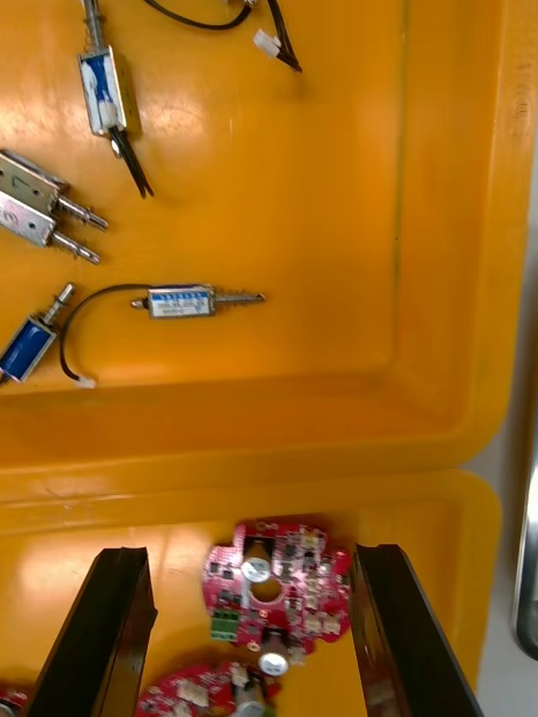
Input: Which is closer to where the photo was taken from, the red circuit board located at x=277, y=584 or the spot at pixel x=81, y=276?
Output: The spot at pixel x=81, y=276
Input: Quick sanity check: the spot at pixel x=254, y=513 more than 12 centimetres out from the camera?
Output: Yes
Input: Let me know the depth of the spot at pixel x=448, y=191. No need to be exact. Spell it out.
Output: Seventeen centimetres
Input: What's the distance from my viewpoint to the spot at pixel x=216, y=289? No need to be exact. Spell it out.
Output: Twenty-two centimetres
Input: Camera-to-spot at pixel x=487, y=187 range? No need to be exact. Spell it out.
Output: Fifteen centimetres
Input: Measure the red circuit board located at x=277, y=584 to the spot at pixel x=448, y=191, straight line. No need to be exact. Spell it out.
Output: Twenty-two centimetres
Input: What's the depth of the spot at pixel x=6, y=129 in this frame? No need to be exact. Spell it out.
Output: Nineteen centimetres
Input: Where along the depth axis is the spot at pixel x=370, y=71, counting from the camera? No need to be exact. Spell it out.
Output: Twenty centimetres
